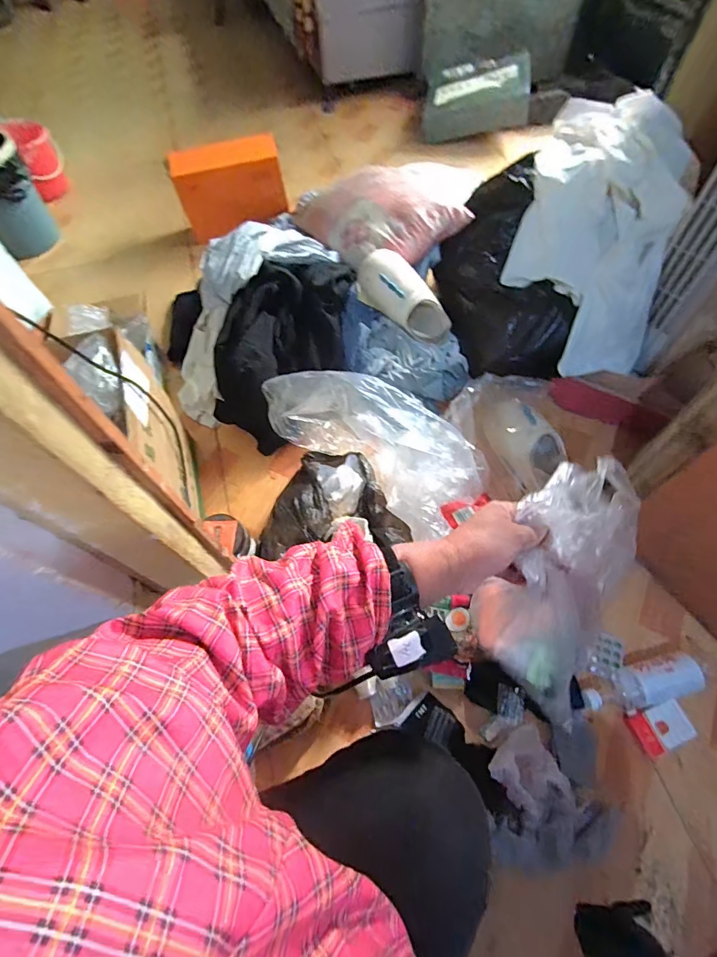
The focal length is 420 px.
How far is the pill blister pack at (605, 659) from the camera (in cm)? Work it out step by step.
Opposite edges: (615, 637), (598, 678)
Actual size across the line of sight ≈ 8.2 cm
Size in the image = √((615 − 598)² + (678 − 637)²) = 44 px
Depth = focal length × actual size / size in the image = 420 × 8.2 / 44 = 78.3 cm
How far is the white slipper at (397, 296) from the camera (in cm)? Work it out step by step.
Opposite edges: (359, 264), (450, 328)
Actual size across the line of sight ≈ 27.1 cm
Size in the image = √((450 − 359)² + (328 − 264)²) = 111 px
Depth = focal length × actual size / size in the image = 420 × 27.1 / 111 = 102.5 cm
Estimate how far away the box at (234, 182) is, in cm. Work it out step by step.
Opposite edges: (179, 201), (280, 163)
Actual size across the line of sight ≈ 33.7 cm
Size in the image = √((280 − 179)² + (201 − 163)²) = 108 px
Depth = focal length × actual size / size in the image = 420 × 33.7 / 108 = 131.1 cm
